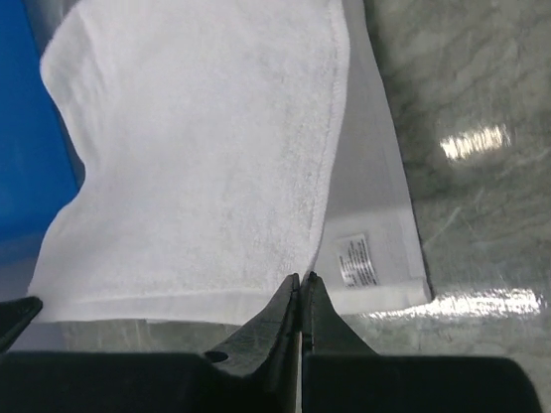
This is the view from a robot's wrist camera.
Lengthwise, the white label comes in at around three centimetres.
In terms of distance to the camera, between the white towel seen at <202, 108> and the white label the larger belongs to the white towel.
